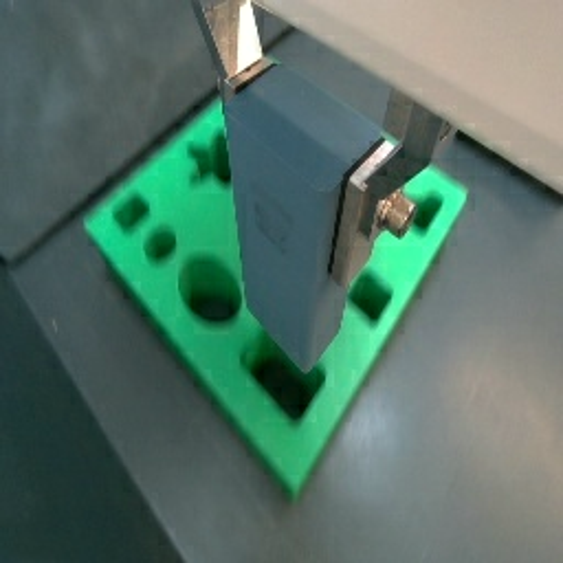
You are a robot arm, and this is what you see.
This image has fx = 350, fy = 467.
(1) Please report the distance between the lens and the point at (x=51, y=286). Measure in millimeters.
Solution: 317
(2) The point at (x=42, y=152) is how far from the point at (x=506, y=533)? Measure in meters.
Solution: 0.450
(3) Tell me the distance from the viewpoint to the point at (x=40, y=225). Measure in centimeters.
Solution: 33.3
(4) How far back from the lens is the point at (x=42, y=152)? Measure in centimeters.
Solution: 32.9
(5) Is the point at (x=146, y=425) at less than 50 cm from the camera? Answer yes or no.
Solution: Yes.
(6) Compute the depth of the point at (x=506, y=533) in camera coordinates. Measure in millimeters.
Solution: 230
